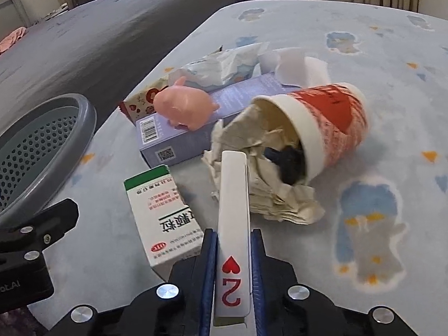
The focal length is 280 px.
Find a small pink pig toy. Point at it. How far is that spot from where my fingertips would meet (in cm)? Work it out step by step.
Where the fingertips would meet: at (233, 253), depth ≈ 12.9 cm
Small pink pig toy: at (185, 106), depth ≈ 20.1 cm
Forward = object depth − fingertip depth = 20.1 − 12.9 = 7.2 cm
Right of the fingertips ≈ -3.6 cm
Down from the fingertips ≈ -9.0 cm
Straight-line distance = √(forward² + right² + down²) = √(7.2² + (-3.6)² + (-9.0)²) = 12.1 cm
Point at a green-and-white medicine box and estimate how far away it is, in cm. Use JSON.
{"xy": [167, 216], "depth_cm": 17.5}
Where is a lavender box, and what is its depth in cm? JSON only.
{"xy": [180, 140], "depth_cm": 22.6}
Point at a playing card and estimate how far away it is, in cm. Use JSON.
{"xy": [233, 224], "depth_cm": 12.2}
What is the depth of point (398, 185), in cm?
18.7
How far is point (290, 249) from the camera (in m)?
0.175
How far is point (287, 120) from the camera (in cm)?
16.9
